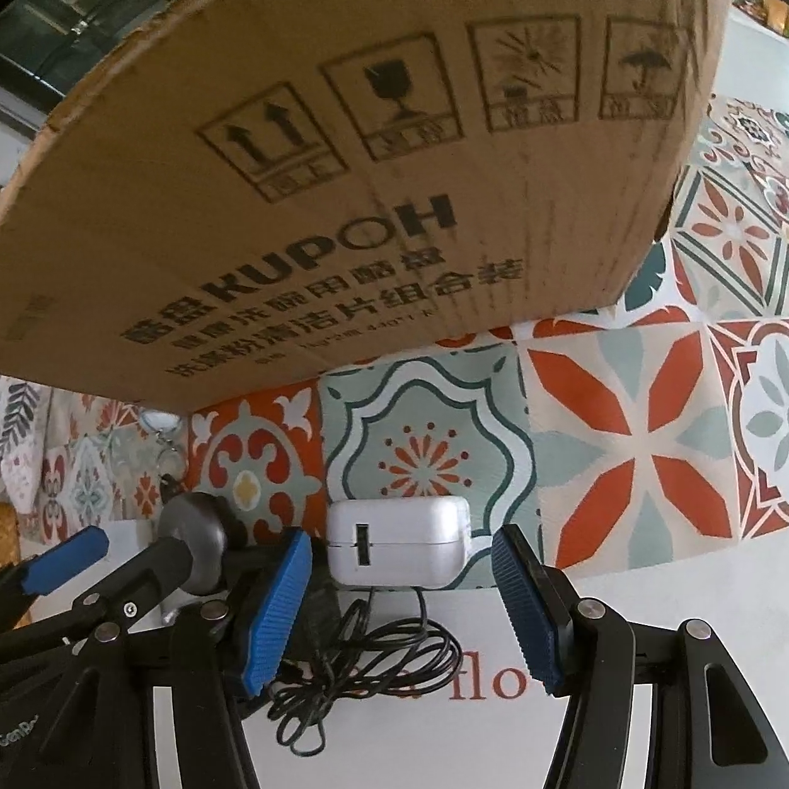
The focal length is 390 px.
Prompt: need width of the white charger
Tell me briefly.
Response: Something like 1.1 inches.

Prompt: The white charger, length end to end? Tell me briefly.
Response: Estimated 1.8 inches.

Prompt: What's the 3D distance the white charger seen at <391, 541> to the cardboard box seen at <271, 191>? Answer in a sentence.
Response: My estimate is 3.9 inches.

